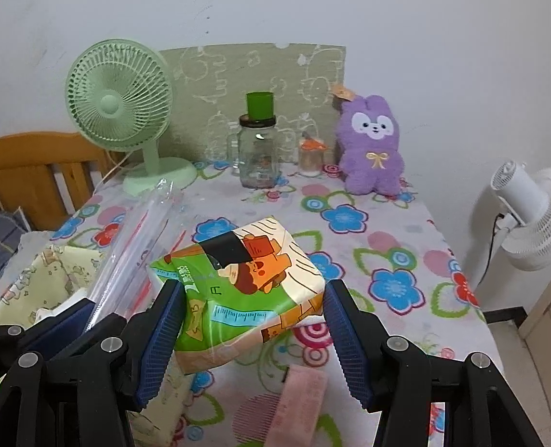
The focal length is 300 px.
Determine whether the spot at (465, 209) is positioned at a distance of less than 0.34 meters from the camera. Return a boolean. false
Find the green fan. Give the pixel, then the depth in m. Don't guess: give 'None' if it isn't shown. (119, 106), 0.415 meters
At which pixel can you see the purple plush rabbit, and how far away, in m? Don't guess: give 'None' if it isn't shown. (372, 146), 0.546 meters
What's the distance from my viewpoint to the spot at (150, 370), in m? 0.073
